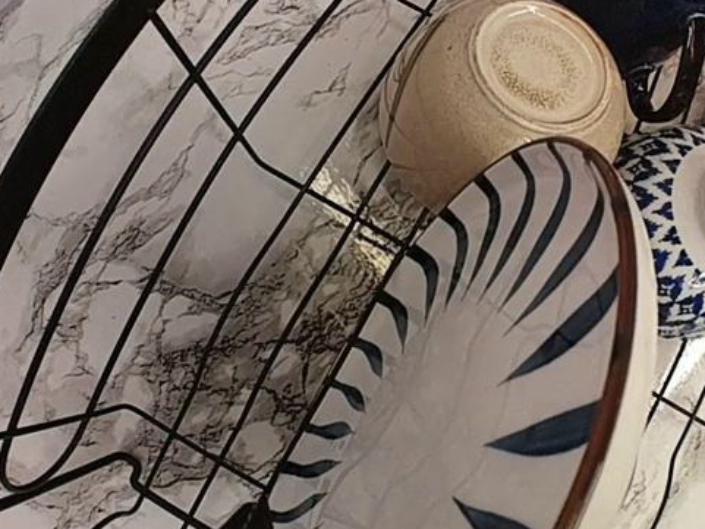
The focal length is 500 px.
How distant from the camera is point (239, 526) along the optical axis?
0.270ft

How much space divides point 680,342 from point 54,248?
367 millimetres

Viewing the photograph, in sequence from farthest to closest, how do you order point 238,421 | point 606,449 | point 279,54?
point 279,54 > point 238,421 > point 606,449

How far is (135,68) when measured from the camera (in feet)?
0.854

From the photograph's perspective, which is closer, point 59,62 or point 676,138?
point 676,138

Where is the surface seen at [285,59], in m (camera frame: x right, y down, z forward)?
(-0.039, -0.114, 0.260)

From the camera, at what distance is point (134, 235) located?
0.822 ft

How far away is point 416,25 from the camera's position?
0.856 ft

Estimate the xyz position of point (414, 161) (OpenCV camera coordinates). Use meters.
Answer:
(0.025, -0.042, 0.198)

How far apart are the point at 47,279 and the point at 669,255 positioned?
320mm

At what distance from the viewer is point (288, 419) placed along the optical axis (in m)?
0.241

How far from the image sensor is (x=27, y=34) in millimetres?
265

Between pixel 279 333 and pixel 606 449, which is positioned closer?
pixel 606 449

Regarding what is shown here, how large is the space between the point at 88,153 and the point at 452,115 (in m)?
0.207

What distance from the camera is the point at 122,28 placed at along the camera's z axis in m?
0.108

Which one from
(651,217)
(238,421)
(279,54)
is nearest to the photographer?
(651,217)

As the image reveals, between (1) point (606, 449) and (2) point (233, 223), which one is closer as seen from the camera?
(1) point (606, 449)

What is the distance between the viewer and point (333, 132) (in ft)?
0.837

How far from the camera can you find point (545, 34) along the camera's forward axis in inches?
6.68

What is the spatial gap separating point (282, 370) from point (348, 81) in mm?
156

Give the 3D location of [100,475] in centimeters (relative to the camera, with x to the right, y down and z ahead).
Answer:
(-14.4, 11.7, 23.8)

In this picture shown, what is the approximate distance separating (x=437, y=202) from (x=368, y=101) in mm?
87

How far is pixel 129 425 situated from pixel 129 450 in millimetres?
14
